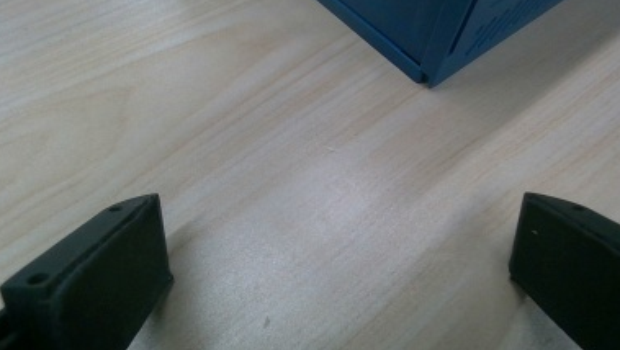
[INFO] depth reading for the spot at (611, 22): 0.149 metres
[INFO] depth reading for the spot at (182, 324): 0.093 metres
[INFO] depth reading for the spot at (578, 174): 0.117 metres
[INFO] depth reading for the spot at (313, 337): 0.092 metres
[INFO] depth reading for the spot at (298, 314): 0.095 metres
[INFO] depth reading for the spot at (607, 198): 0.113 metres
